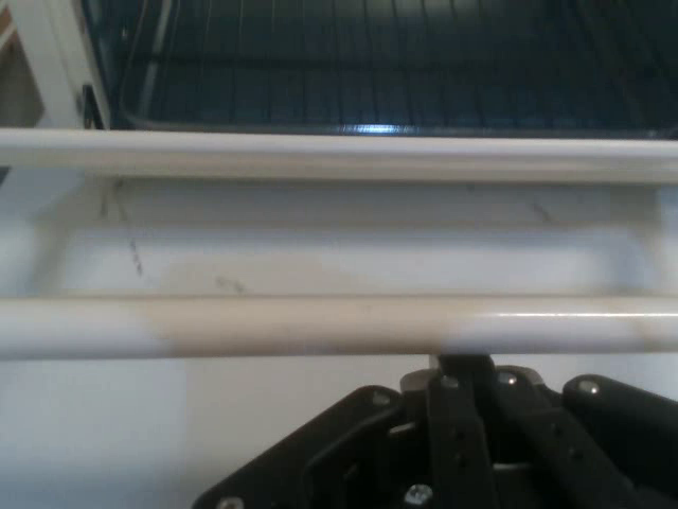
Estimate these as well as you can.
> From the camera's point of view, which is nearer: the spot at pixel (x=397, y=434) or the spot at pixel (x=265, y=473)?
The spot at pixel (x=265, y=473).
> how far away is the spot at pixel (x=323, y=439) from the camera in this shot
117 mm.
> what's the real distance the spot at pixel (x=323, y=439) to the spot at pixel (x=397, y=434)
18 mm.
